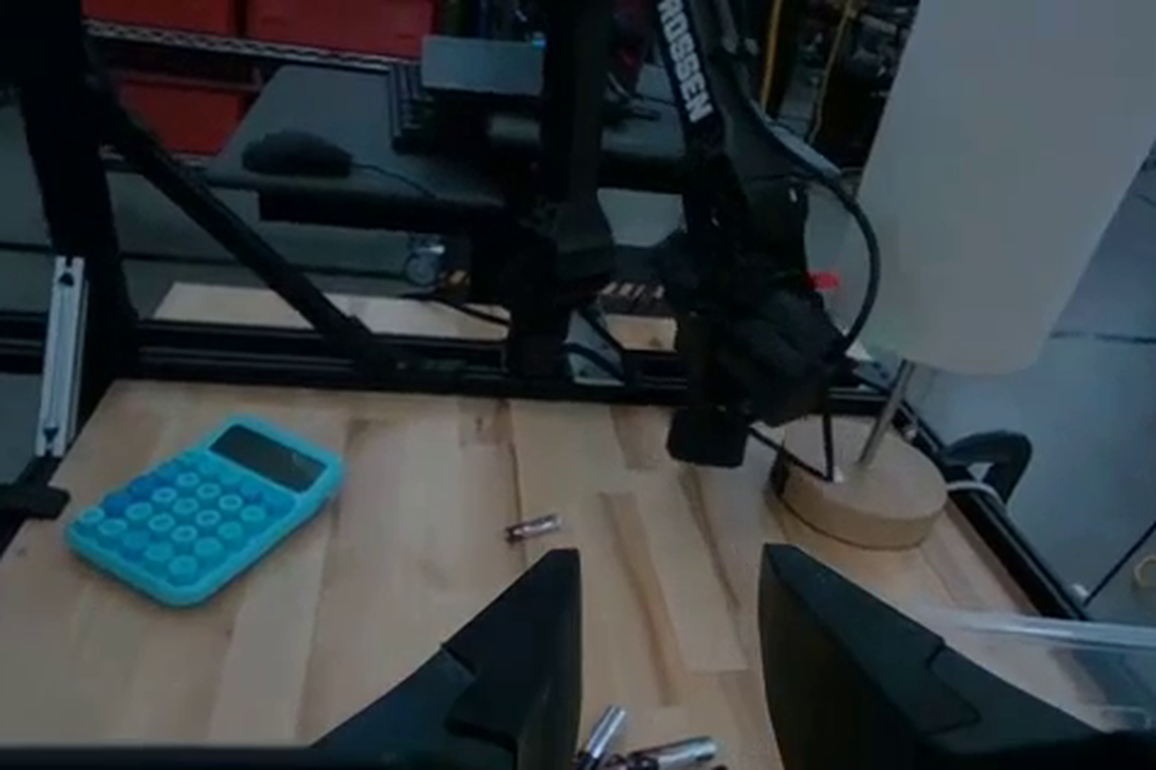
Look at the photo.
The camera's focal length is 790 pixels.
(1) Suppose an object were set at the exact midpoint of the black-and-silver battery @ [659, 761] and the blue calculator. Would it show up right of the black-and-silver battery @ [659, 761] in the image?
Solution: No
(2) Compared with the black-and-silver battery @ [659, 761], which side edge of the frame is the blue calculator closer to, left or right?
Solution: Left
